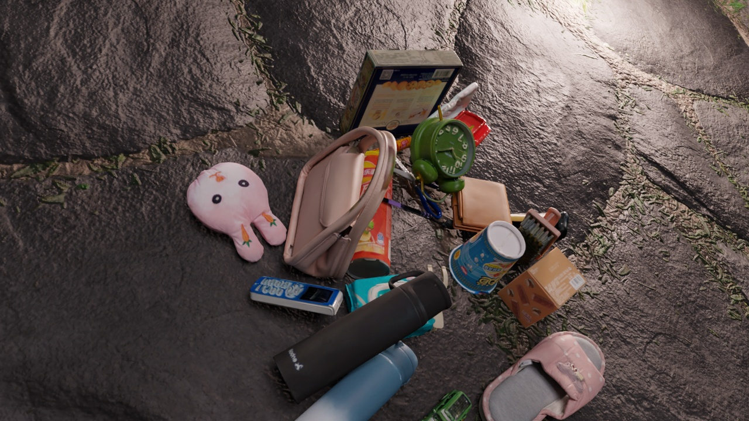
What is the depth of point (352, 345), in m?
0.694
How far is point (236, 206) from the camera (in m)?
0.781
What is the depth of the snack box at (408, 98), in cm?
97.2
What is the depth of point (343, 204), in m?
0.730
